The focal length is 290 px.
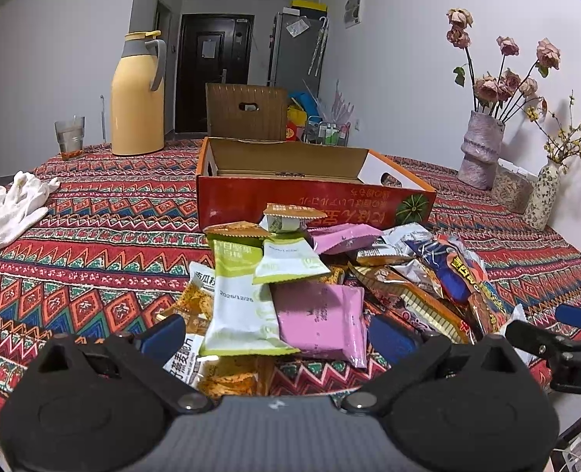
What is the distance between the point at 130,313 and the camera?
204 mm

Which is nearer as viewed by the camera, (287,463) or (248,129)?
(287,463)

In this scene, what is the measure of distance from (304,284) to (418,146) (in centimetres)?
135.1

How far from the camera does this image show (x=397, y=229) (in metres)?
0.359

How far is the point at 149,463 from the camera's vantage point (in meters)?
0.035

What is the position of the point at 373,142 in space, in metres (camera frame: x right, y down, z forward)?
(0.545, -0.612, 1.772)

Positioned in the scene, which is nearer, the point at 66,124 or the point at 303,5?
the point at 66,124

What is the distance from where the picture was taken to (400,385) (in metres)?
0.064

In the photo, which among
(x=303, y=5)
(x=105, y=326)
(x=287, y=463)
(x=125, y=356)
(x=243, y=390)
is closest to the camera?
(x=287, y=463)

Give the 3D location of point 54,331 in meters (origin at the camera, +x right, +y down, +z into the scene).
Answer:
(-0.190, 0.076, 0.166)

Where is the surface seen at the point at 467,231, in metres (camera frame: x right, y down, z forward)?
(0.316, -0.010, 0.448)

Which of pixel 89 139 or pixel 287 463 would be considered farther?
pixel 89 139

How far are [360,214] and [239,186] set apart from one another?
0.158m

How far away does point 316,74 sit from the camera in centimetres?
285.4

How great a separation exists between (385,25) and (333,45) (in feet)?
3.759

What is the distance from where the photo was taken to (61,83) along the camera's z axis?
1.895m

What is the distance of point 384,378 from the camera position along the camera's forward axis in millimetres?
68

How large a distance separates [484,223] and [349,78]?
6.740 ft

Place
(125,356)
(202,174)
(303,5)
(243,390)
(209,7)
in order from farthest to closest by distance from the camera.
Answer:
(209,7)
(303,5)
(202,174)
(243,390)
(125,356)

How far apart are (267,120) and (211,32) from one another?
3.901 m

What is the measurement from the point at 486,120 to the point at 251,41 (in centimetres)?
449.2

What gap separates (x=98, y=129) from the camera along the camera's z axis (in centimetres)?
227.2

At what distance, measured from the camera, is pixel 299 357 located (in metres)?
0.196
